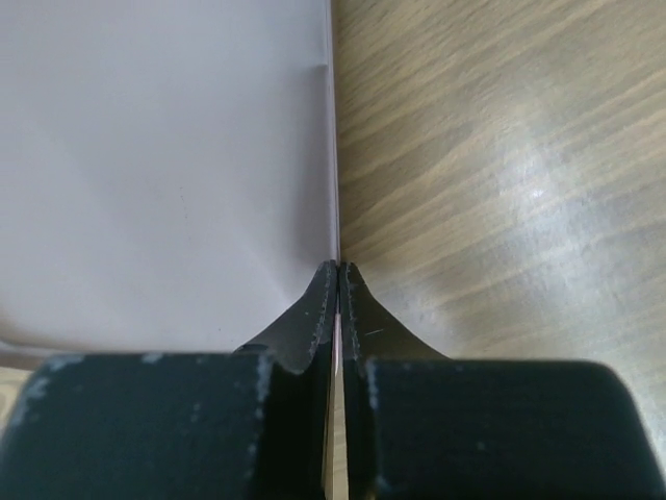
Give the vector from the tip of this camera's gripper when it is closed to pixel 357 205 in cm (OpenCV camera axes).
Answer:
(0.9, -3.4, 0.1)

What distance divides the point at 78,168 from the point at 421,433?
182 millimetres

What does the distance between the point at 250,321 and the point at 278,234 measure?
44 mm

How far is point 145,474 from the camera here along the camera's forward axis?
0.029 m

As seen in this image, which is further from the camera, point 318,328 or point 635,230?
point 635,230

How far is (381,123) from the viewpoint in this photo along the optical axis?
141mm

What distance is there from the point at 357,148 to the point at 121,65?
0.090 meters

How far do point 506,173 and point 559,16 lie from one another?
0.049 m

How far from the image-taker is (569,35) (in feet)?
0.407

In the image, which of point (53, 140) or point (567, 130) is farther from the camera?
point (53, 140)

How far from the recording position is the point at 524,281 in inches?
5.99

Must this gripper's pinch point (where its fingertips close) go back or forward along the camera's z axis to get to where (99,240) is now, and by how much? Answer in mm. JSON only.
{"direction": "forward", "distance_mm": 28}

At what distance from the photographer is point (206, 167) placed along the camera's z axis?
0.152m

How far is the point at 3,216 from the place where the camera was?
182mm

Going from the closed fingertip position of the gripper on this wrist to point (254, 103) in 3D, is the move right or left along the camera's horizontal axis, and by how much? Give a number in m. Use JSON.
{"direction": "left", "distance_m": 0.027}

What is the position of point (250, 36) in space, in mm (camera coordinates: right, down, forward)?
(-28, -70, 130)

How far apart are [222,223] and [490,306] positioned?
11.0 centimetres

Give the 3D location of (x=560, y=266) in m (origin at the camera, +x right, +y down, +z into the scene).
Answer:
(0.082, 0.005, 0.148)

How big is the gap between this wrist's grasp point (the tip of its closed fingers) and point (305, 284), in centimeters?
1.8

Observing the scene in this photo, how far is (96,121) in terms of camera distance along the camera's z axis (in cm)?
15.5

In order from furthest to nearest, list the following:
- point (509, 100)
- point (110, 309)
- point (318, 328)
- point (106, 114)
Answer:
1. point (110, 309)
2. point (106, 114)
3. point (509, 100)
4. point (318, 328)

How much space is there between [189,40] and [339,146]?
0.061 m

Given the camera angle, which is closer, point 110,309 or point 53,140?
point 53,140

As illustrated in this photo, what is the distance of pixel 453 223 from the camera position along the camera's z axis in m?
0.149

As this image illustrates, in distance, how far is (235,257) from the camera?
0.541 ft

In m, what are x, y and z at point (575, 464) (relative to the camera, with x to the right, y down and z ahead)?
(0.017, 0.015, 0.029)

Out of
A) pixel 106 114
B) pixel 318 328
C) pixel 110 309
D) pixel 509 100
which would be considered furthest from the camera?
pixel 110 309
